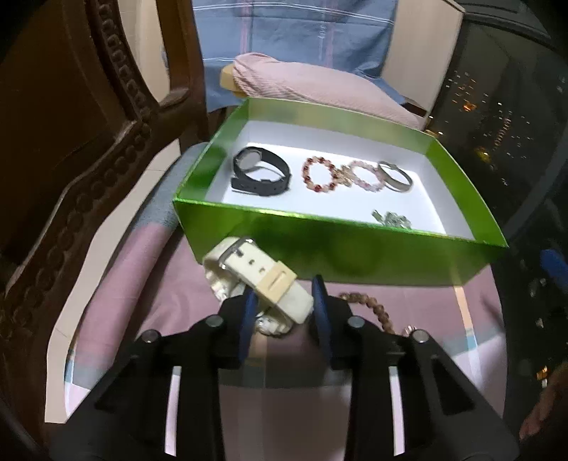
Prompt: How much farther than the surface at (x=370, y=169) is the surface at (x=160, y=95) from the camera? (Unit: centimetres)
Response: 63.6

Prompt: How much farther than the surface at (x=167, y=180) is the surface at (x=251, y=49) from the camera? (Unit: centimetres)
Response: 47.7

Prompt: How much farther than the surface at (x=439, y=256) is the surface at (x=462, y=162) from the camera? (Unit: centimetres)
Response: 60.5

